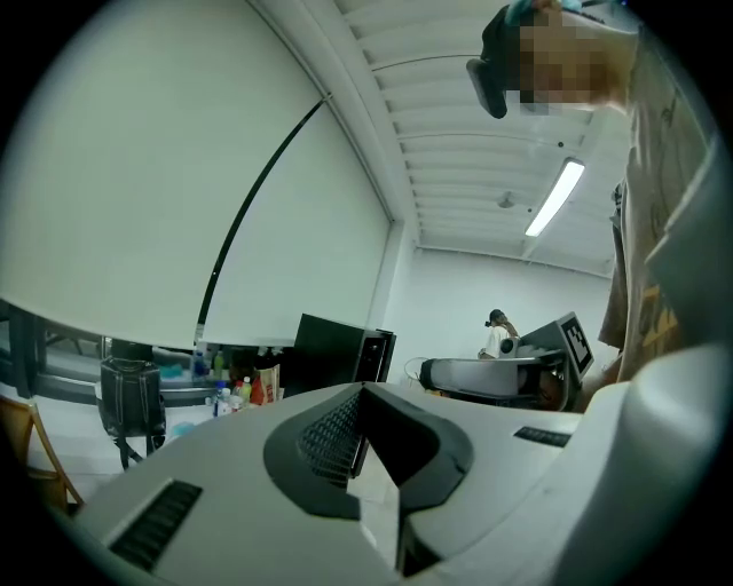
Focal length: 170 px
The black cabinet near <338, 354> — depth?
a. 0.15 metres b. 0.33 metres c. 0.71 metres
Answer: c
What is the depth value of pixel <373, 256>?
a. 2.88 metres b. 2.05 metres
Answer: b
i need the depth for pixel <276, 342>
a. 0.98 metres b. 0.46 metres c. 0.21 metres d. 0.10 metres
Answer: a
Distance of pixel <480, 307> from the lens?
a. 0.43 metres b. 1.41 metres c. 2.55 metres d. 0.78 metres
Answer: c
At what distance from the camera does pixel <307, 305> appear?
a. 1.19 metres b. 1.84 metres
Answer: a
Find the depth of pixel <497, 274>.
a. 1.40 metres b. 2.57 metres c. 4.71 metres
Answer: b
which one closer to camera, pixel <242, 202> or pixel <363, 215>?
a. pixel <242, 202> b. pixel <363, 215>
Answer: a
